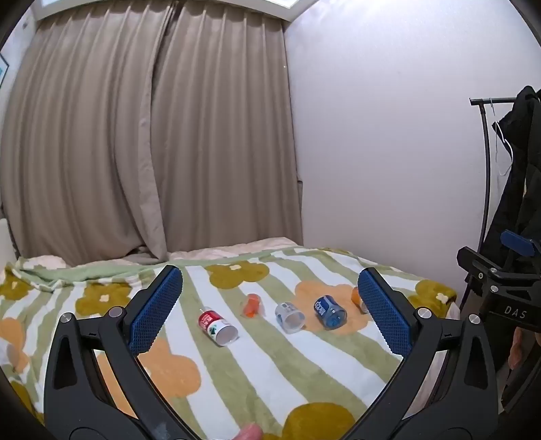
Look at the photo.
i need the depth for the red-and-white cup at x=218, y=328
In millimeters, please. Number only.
445
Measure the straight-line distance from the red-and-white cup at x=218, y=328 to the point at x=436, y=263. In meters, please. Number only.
0.801
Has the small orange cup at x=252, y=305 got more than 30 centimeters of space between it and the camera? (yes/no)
Yes.
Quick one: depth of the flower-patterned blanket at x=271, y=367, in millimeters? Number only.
388
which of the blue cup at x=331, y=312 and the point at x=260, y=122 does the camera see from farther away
point at x=260, y=122
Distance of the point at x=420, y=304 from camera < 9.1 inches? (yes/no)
No.
